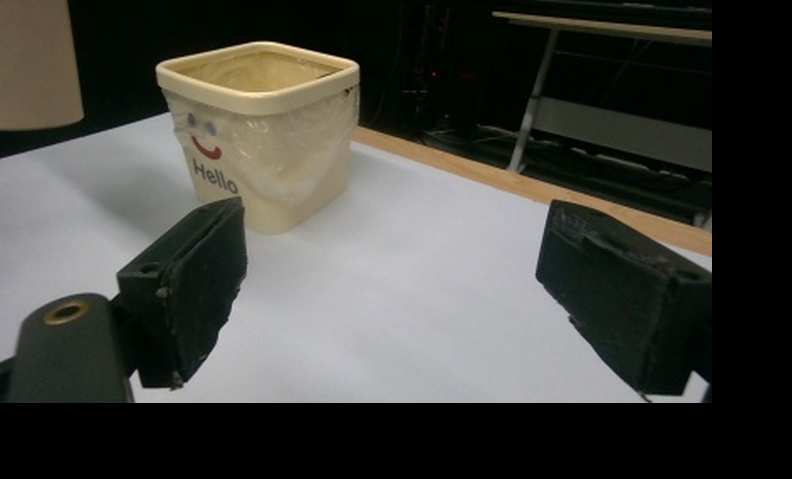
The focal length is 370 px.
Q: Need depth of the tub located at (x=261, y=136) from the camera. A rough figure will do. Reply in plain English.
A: That's 31 centimetres.
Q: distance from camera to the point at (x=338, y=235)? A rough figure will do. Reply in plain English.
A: Maybe 38 centimetres.
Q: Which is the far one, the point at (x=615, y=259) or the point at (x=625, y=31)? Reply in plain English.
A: The point at (x=625, y=31).
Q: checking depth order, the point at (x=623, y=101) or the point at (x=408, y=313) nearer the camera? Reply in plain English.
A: It looks like the point at (x=408, y=313) is nearer.
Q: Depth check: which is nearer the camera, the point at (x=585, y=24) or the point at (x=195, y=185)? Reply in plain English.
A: The point at (x=195, y=185), it seems.
